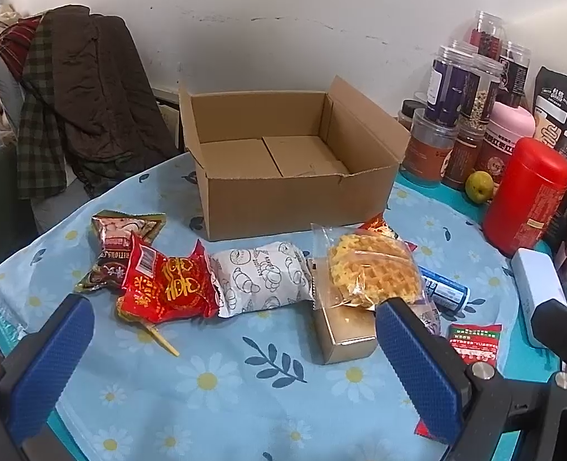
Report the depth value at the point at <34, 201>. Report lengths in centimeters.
68.8 cm

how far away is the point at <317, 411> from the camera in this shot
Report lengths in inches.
9.8 in

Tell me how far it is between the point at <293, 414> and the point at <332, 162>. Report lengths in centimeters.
39.5 cm

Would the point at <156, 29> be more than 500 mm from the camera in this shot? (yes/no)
yes

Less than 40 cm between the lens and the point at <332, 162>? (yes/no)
no

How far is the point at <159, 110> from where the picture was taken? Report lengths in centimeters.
96.2 cm

